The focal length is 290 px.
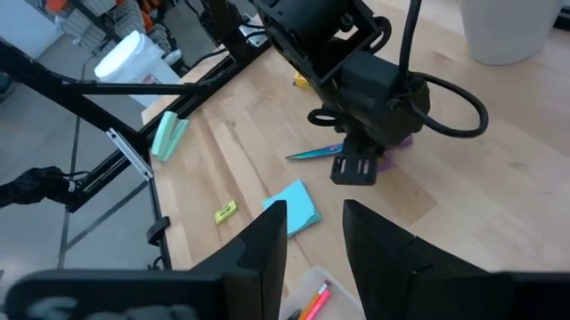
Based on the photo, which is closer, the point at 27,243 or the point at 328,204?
the point at 328,204

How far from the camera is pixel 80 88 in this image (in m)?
0.605

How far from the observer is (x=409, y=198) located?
1.285 feet

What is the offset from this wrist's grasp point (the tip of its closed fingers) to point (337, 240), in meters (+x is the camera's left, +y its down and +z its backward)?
(-0.062, 0.093, -0.301)

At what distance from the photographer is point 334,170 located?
0.370 meters

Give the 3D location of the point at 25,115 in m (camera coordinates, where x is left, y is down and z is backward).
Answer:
(3.878, -0.704, -4.235)

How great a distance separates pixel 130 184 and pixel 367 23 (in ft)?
7.821

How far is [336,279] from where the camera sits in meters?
0.385

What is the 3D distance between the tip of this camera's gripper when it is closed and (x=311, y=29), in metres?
0.195

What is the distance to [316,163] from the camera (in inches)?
19.36

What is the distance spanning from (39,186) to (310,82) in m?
0.767

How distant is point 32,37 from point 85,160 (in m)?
3.114

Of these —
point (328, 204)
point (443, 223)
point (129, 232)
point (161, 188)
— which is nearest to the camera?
point (443, 223)

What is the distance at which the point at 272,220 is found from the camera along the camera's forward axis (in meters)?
0.085

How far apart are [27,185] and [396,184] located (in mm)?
822

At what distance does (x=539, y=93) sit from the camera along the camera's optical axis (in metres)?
0.379

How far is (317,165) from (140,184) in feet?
6.758

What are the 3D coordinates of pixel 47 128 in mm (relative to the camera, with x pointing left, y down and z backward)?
(2998, -427, -3578)

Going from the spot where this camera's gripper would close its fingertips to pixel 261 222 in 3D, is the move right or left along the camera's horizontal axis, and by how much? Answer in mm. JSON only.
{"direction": "left", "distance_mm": 18}

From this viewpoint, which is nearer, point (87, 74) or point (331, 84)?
point (331, 84)

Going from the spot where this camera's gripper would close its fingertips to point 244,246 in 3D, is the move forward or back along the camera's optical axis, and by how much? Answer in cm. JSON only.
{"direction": "back", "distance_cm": 4.1}

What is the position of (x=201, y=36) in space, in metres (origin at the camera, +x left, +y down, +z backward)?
(0.859, -1.275, -2.906)

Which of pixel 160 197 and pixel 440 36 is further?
pixel 160 197

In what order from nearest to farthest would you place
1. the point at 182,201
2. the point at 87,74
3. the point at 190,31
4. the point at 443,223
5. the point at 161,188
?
the point at 443,223 < the point at 182,201 < the point at 161,188 < the point at 190,31 < the point at 87,74

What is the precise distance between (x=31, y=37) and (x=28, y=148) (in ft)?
6.638

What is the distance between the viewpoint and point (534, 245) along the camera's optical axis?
30.7 centimetres

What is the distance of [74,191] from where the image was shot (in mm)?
763
